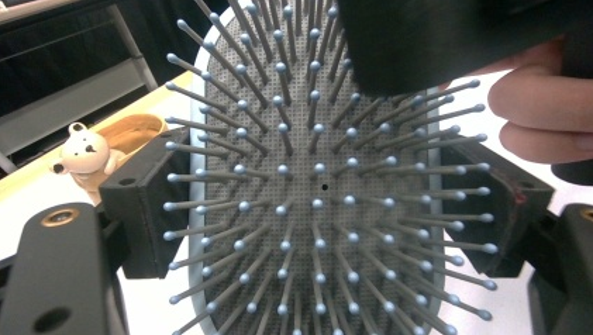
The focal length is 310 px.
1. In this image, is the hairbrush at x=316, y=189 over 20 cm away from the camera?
No
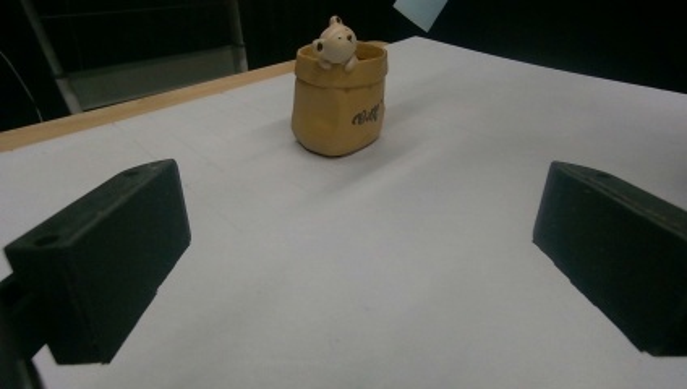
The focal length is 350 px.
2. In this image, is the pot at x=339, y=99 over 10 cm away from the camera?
Yes
